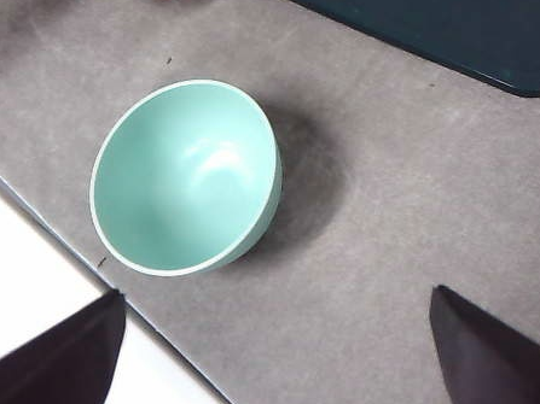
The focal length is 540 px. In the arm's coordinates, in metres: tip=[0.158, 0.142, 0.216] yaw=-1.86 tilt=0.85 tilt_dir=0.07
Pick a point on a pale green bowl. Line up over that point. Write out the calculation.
Pale green bowl: at (189, 177)
Where the gripper would land: (411, 370)
Offset right in the picture ≈ -0.135 m
Offset up in the picture ≈ 0.124 m
Picture right, in the arm's axes = (cos(yaw), sin(yaw)) = (cos(-1.86), sin(-1.86)) = (-0.285, -0.958)
Picture up, in the arm's axes = (-sin(yaw), cos(yaw)) = (0.958, -0.285)
Move = offset right · picture right + offset up · picture up = -0.135 · (-0.285, -0.958) + 0.124 · (0.958, -0.285) = (0.157, 0.094) m
Goal = tip + move = (0.158, 0.142) + (0.157, 0.094) = (0.315, 0.236) m
Length of the move = √(0.157² + 0.094²) = 0.183 m
Lined up before moving (within 0.02 m)? 0.183 ≥ 0.02, so no
